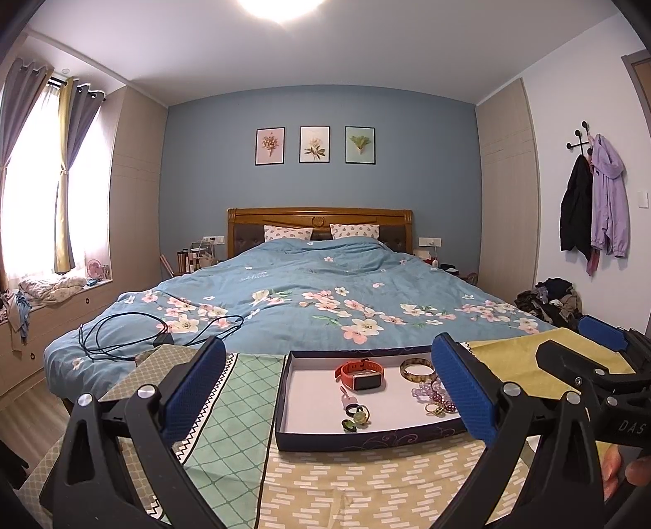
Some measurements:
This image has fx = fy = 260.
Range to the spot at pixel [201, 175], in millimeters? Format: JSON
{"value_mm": 2394}

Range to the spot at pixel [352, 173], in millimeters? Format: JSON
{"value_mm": 2371}

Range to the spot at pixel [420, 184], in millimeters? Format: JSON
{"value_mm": 2371}

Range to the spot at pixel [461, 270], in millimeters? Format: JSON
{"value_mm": 2493}

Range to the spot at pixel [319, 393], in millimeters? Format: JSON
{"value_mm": 326}

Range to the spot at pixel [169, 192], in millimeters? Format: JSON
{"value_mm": 2422}

